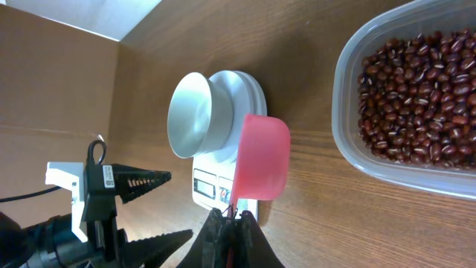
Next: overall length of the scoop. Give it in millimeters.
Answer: 39 mm.
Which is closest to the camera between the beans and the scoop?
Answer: The scoop.
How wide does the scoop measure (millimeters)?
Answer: 24 mm.
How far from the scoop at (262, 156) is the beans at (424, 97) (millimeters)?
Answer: 138 mm.
